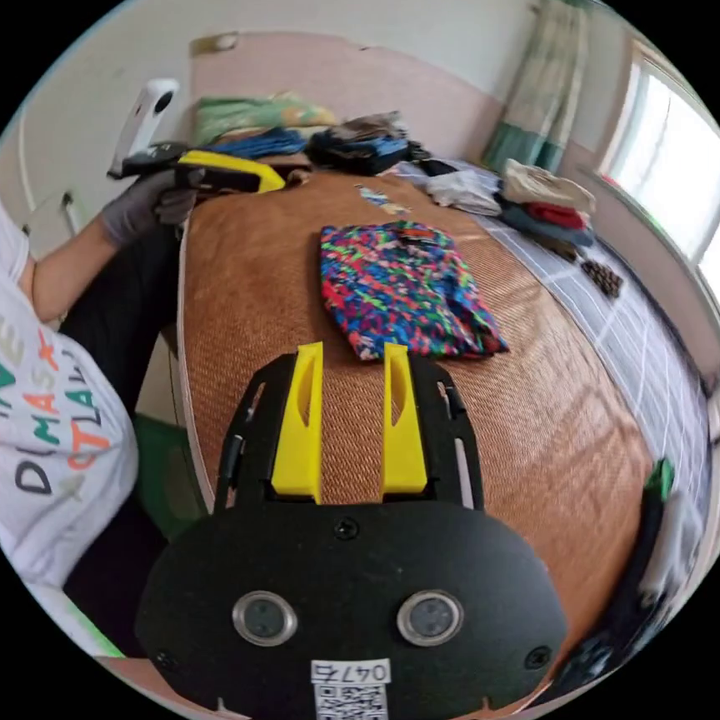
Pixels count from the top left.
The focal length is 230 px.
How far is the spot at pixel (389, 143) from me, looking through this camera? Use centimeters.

68.0 centimeters

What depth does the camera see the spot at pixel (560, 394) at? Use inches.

14.2 inches

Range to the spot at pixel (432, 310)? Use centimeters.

36.8 centimeters

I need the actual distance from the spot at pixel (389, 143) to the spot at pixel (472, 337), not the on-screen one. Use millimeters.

875 millimeters

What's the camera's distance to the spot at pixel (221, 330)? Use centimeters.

32.2 centimeters

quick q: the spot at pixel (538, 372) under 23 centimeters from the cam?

no

